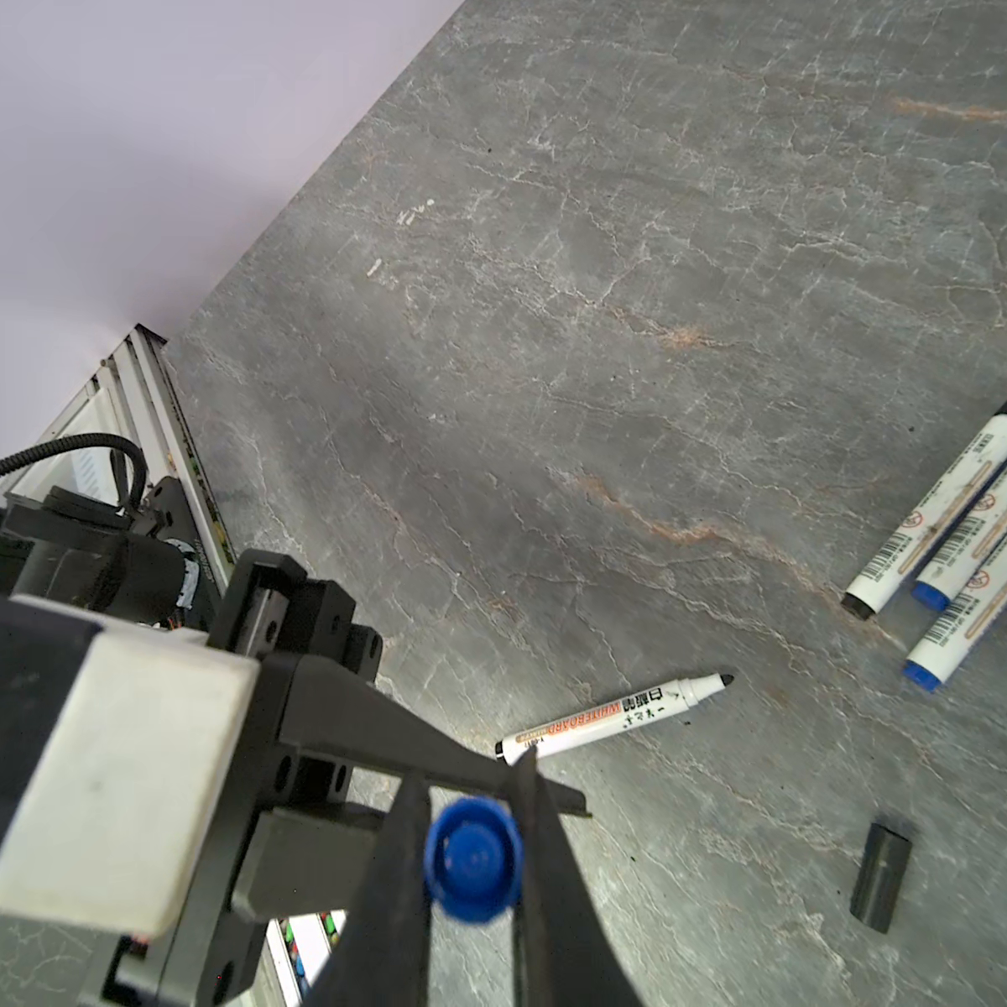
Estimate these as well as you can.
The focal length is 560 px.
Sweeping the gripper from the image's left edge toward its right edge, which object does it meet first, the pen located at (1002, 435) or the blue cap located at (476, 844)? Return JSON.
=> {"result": "the blue cap"}
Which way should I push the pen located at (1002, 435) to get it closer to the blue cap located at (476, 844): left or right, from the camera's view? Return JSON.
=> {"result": "left"}
